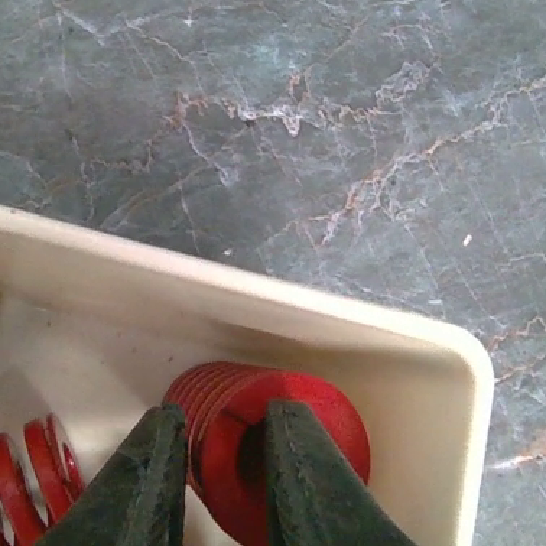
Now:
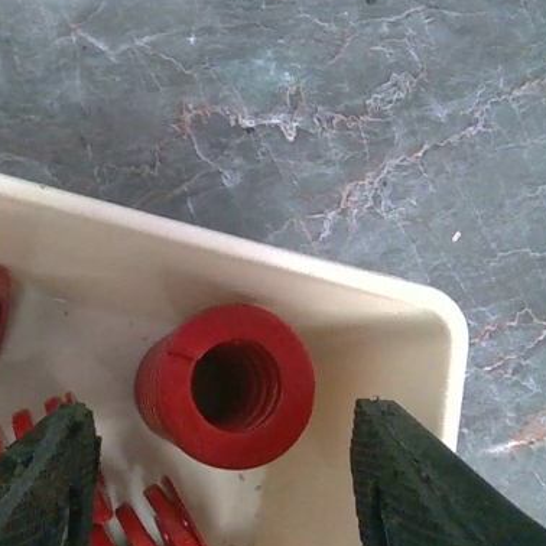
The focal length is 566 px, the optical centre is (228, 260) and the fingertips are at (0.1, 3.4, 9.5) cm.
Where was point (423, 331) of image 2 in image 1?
[448, 368]
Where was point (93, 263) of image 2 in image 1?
[78, 281]
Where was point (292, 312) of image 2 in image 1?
[300, 337]
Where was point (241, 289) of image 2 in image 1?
[245, 317]
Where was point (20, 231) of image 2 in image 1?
out of view
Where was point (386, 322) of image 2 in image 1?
[403, 354]
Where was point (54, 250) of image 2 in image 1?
[34, 267]
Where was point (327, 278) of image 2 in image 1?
[339, 315]
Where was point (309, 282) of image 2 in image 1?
[320, 318]
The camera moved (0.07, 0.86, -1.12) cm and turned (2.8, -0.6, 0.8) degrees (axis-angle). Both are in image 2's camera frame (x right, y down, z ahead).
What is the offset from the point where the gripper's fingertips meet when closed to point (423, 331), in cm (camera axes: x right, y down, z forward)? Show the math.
Same point in image 1: (448, 368)
Lens distortion: small
With the camera's turn undone = (448, 368) rotated by (-2.8, 0.6, -0.8) degrees = (459, 394)
Parallax in y = 394 - 331 = 63 px
Pixels from centre = 394 - 260 = 134 px
Depth = (focal length * move down - pixels from centre * move ahead) / parallax = (566 * 0.86 - 134 * (-1.12)) / 63 = (486.76 - (-150.08)) / 63 = 636.84 / 63 = 10.1 cm
Right of the camera = (x - centre x) * depth / focal length = (423 - 228) * 10.1 / 566 = 3.5 cm
Down from the camera = (y - centre y) * depth / focal length = (331 - 260) * 10.1 / 566 = 1.3 cm
From the fingertips = (right, down, depth) - fingertips = (3.5, 1.3, 10.1) - (0.1, 3.4, 9.5) = (3.4, -2.1, 0.6) cm
Would the fingertips close on that exact spot? maybe
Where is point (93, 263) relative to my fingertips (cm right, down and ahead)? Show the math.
Same point in image 1: (78, 281)
Lens distortion: small
With the camera's turn undone = (78, 281) rotated by (-2.8, 0.6, -0.8) degrees = (84, 311)
Parallax in y = 311 - 263 = 48 px
Pixels from centre = 311 - 260 = 51 px
Depth = (focal length * move down - pixels from centre * move ahead) / parallax = (566 * 0.86 - 51 * (-1.12)) / 48 = (486.76 - (-57.12)) / 48 = 543.88 / 48 = 11.3 cm
Right of the camera = (x - centre x) * depth / focal length = (93 - 228) * 11.3 / 566 = -2.7 cm
Down from the camera = (y - centre y) * depth / focal length = (263 - 260) * 11.3 / 566 = 0.1 cm
From the fingertips = (right, down, depth) - fingertips = (-2.7, 0.1, 11.3) - (0.1, 3.4, 9.5) = (-2.8, -3.3, 1.8) cm
Would the fingertips close on that exact spot? no
